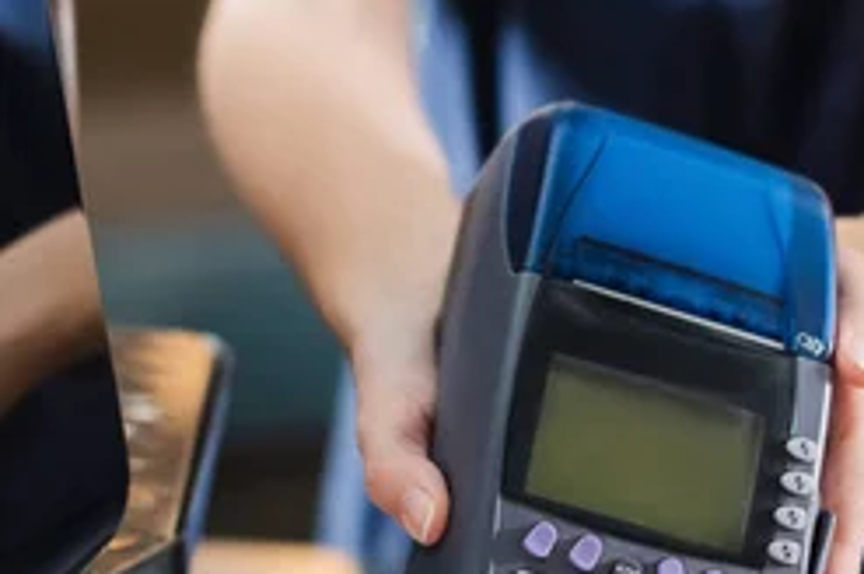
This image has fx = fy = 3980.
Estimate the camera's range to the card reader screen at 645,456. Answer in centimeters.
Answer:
99.0 centimeters
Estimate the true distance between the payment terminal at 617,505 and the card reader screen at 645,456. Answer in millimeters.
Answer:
15 millimeters
